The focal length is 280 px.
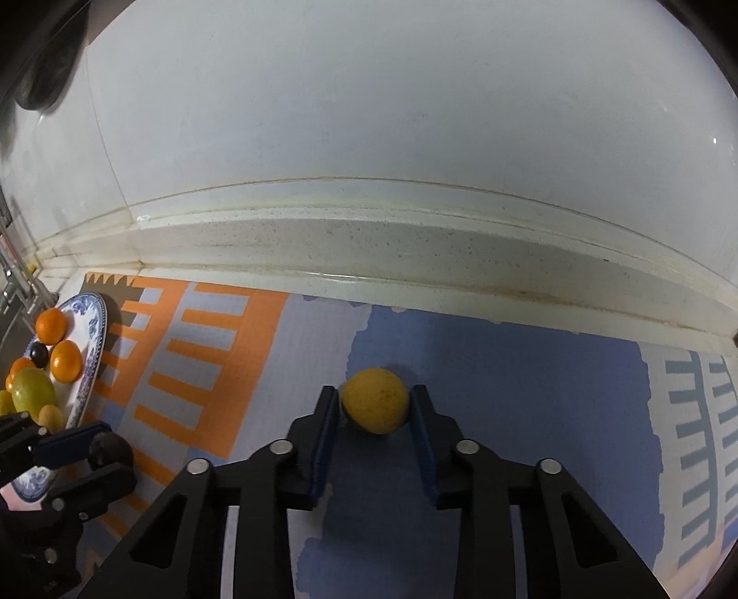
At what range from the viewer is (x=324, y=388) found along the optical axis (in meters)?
0.11

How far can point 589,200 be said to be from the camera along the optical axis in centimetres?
12.4

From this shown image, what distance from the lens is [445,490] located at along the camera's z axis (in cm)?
6.5

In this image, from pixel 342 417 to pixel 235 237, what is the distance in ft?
0.46

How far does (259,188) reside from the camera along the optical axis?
16.1 cm

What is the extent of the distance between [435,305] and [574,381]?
0.309 ft

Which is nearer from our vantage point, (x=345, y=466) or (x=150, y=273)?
(x=345, y=466)

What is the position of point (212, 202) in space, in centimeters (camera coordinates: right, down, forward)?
(-11.7, -8.3, 17.0)

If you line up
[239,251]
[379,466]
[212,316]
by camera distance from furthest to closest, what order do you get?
[239,251]
[212,316]
[379,466]

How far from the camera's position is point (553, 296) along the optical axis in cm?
16.4

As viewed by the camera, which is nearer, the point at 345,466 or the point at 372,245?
the point at 345,466

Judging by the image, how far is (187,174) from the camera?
155 millimetres

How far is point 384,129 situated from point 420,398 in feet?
0.43

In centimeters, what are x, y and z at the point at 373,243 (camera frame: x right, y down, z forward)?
(0.0, -4.3, 16.4)

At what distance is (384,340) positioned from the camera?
148 millimetres

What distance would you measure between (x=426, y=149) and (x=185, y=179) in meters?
0.17

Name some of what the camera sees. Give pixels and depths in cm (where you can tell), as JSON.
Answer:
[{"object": "white ledge", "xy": [369, 240], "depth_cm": 16.3}, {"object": "small yellow fruit", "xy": [376, 399], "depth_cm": 10.7}, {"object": "metal rack", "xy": [19, 286]}]

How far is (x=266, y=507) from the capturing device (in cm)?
5.4
